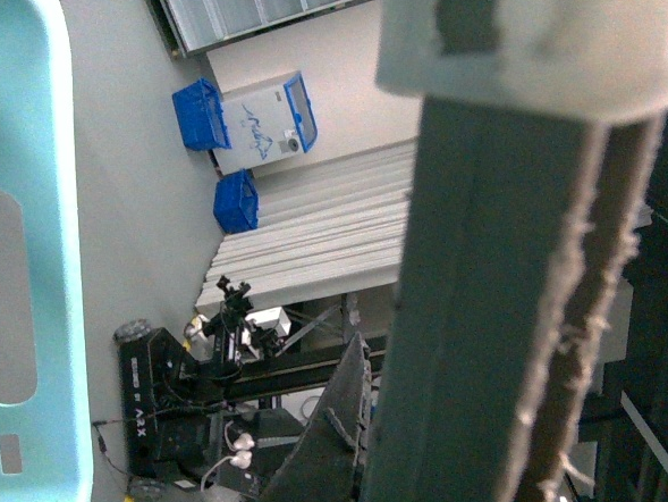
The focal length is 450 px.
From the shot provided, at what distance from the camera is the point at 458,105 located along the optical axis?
0.062 meters

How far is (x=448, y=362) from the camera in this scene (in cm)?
6.3

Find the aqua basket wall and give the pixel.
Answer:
(56,270)

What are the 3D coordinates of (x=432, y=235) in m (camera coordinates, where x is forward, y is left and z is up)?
(0.064, -0.014, 0.002)

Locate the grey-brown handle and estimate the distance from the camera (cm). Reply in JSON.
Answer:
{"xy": [498, 302], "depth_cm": 6.1}

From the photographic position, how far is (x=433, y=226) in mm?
64

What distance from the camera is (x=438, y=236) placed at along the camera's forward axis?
0.208 feet

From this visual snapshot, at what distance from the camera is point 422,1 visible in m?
0.068

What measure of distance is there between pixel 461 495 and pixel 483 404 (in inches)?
0.54

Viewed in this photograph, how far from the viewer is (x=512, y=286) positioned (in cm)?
6.0

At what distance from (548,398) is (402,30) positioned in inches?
2.29

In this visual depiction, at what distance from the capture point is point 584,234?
0.202 feet

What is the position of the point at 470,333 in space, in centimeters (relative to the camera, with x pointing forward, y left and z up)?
(6.2, -1.9, -1.1)

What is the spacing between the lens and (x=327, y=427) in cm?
8.3

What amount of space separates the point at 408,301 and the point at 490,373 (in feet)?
0.048

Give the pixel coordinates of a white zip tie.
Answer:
(532, 41)
